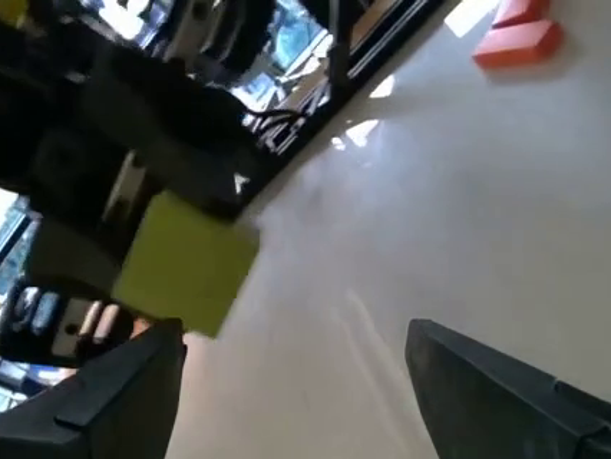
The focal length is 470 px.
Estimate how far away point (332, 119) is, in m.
0.571
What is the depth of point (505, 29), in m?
0.387
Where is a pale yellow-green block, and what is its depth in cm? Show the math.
Pixel: (190, 257)
Edge pixels: (133, 242), (237, 291)
Size in the image = sqrt((237 - 133)**2 + (291 - 242)**2) = 115 px
True size ~ 2.9 cm
Depth = focal length * true size / size in the image = 470 * 2.9 / 115 = 11.9 cm
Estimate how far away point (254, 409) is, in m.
0.406
